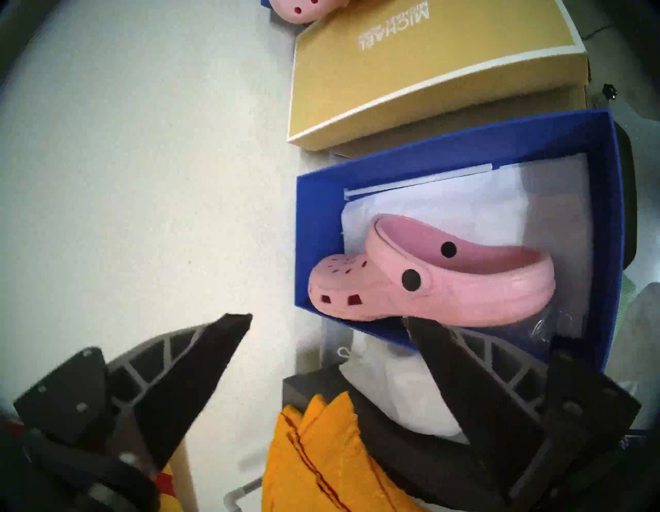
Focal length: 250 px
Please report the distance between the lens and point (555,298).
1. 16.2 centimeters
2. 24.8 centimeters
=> 1
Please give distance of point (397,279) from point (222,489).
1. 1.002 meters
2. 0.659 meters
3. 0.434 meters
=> 3
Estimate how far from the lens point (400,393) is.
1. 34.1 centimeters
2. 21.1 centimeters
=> 2
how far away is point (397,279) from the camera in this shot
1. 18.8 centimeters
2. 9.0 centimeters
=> 1
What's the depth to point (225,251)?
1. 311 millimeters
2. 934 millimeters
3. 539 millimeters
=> 1
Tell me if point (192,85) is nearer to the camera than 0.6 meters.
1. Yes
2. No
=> 1
